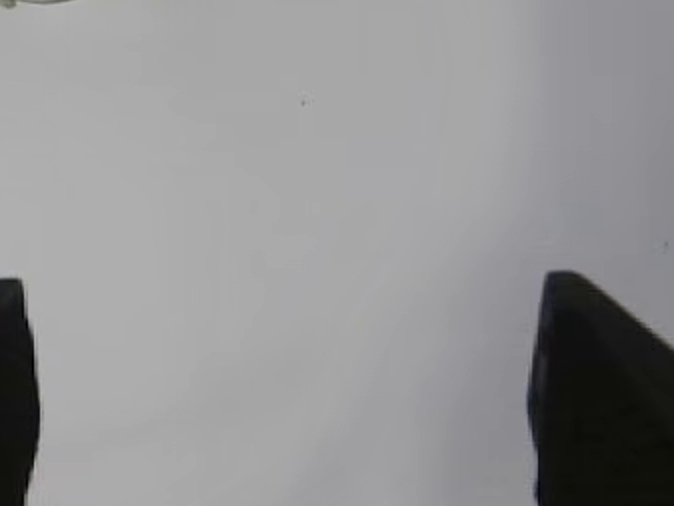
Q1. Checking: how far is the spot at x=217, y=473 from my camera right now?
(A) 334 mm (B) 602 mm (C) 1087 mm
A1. A

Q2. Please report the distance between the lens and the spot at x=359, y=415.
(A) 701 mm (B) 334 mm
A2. B

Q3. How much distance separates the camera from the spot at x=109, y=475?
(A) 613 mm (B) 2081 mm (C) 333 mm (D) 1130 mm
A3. C

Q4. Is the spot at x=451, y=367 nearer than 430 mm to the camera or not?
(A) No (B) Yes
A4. B

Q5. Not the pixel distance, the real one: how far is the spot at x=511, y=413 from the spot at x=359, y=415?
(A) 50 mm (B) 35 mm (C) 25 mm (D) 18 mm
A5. A

